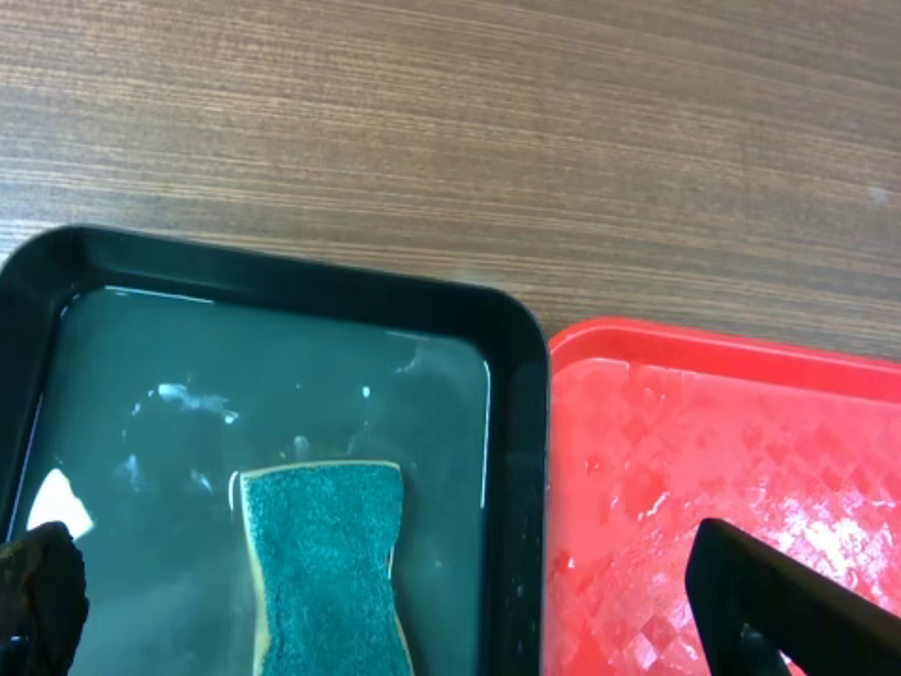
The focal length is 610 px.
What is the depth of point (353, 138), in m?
0.28
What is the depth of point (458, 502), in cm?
23.8
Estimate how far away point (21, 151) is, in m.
0.25
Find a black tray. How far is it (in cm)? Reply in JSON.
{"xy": [77, 260], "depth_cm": 21.3}
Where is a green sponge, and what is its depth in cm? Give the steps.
Position in the image: (323, 506)
Opposite edges: (253, 575), (390, 567)
Apparent span = sqrt((390 - 253)**2 + (575 - 567)**2) = 137 px
Physical span ~ 4.4 cm
Depth = focal length * physical span / apparent span = 610 * 4.4 / 137 = 19.6 cm
